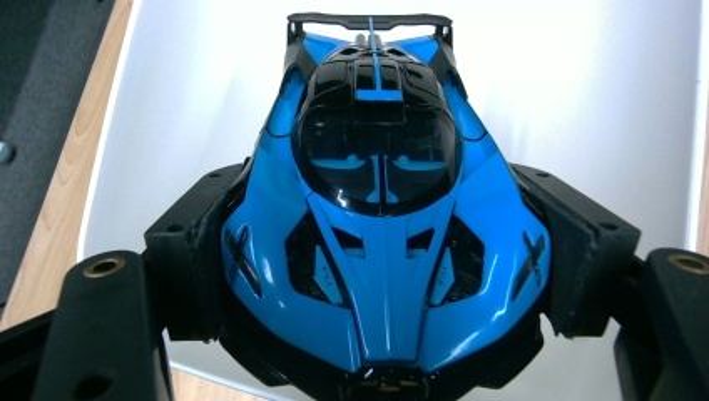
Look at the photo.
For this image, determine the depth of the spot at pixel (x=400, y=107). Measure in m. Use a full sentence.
The spot at pixel (x=400, y=107) appears at a camera distance of 0.087 meters.
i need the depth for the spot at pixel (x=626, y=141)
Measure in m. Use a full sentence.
The distance from the camera to the spot at pixel (x=626, y=141) is 0.223 meters.
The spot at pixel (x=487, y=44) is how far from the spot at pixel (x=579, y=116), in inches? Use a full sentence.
The actual distance between the spot at pixel (x=579, y=116) and the spot at pixel (x=487, y=44) is close to 3.1 inches.
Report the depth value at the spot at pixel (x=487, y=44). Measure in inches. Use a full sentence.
Looking through the camera, the spot at pixel (x=487, y=44) is about 9.8 inches away.
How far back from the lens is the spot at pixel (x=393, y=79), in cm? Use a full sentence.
The spot at pixel (x=393, y=79) lies at roughly 9.1 centimeters from the camera.
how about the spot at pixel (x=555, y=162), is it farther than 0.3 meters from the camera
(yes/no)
no
